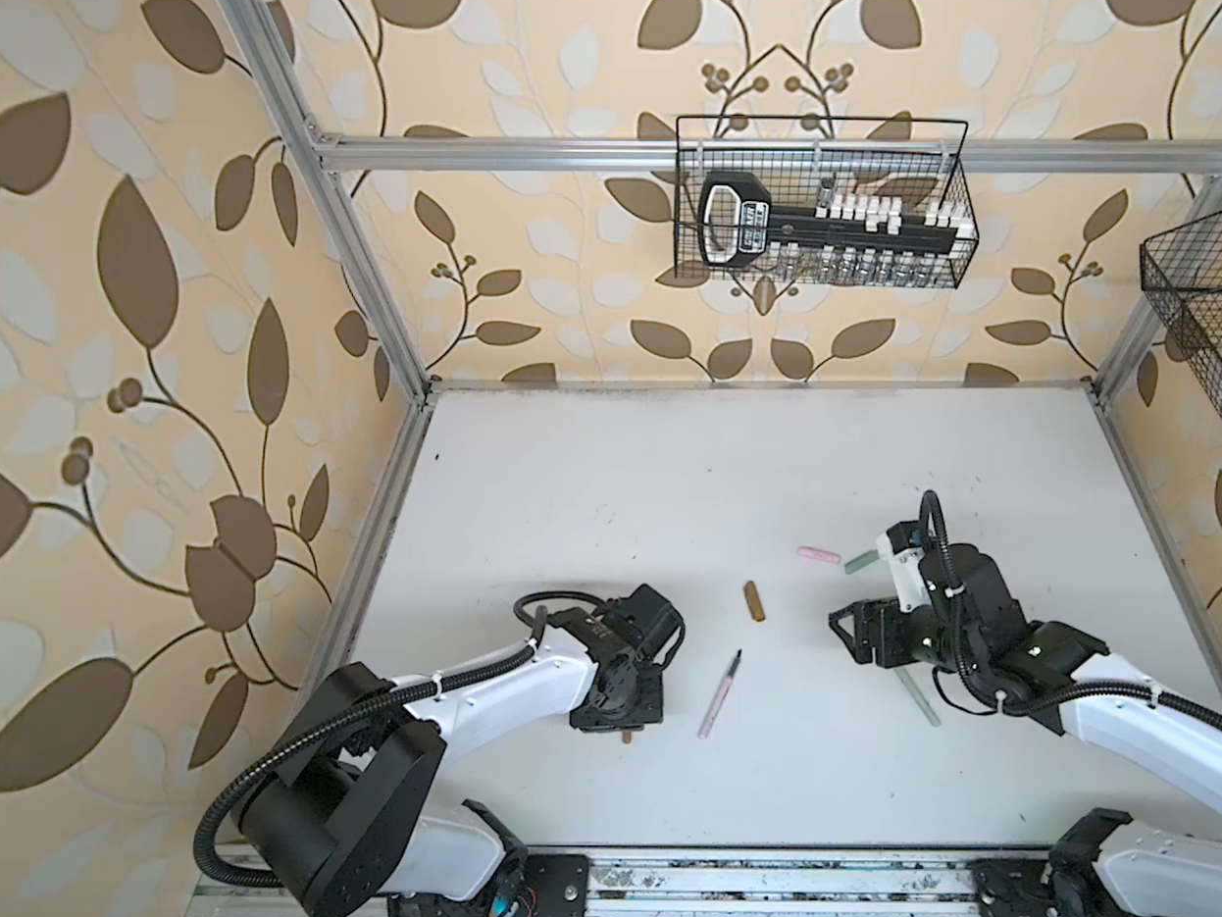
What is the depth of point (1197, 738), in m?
0.495
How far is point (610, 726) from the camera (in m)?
0.777
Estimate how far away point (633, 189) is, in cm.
98.4
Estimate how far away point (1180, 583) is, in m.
1.040
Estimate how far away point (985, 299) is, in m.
1.124
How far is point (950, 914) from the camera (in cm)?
74.0
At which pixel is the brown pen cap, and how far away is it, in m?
(756, 607), 0.961 m
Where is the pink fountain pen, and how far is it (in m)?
(719, 700), 0.883 m
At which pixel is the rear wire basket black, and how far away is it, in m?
(764, 199), 0.828 m
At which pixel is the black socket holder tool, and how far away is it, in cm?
(837, 238), 85.5 cm
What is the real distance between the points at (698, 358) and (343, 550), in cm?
62.6
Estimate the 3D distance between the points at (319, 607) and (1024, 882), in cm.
93.4
